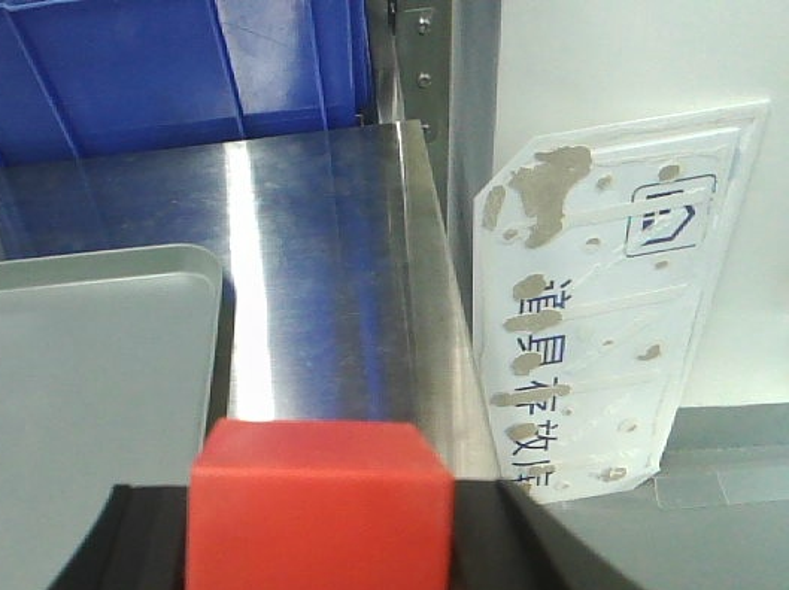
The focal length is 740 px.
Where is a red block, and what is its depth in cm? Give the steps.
Location: (319, 552)
Edges: (187, 567), (448, 570)
Size in the image = √((448 − 187)² + (570 − 567)²) = 261 px
Physical size ≈ 3.4 cm
Distance = focal length × physical size / size in the image = 740 × 3.4 / 261 = 9.6 cm
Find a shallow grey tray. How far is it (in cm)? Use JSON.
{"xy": [5, 391], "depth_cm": 39.8}
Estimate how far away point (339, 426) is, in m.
0.116
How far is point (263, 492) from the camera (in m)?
0.093
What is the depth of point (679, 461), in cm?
121.0
